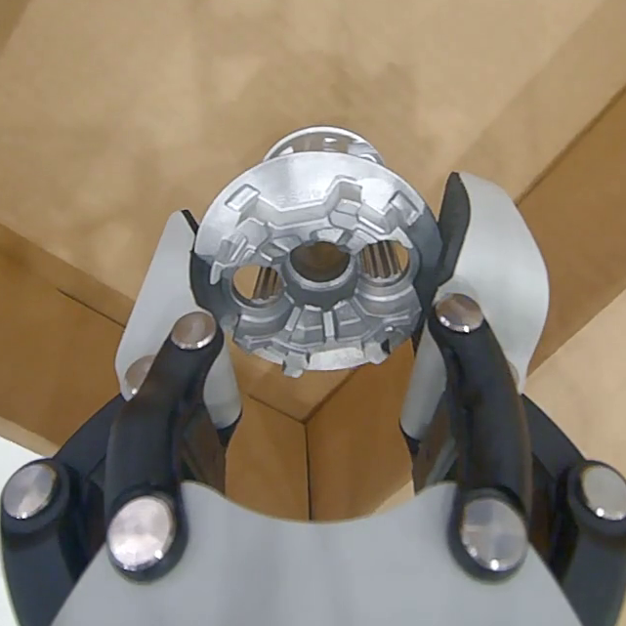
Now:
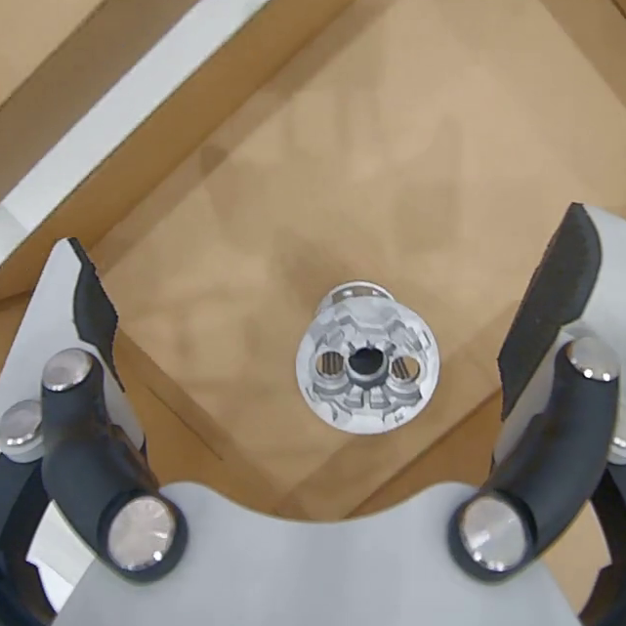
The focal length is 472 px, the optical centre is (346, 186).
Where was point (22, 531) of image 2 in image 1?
on the gripper
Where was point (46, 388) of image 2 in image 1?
on the gripper
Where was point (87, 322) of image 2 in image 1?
on the gripper
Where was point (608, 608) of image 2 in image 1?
on the gripper
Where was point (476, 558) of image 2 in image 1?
on the gripper
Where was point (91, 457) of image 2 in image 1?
on the gripper
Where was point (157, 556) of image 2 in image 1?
on the gripper
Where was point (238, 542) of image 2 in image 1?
on the gripper
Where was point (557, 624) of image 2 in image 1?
on the gripper
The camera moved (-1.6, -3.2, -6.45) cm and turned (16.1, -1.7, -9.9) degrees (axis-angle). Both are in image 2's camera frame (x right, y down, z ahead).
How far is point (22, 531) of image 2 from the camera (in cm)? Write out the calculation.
In image 1: it moves with the camera, so can't triangulate
Depth by eye ≈ 7.5 cm
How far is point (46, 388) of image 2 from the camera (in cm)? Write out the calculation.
In image 1: it moves with the camera, so can't triangulate
Depth by eye ≈ 8.0 cm
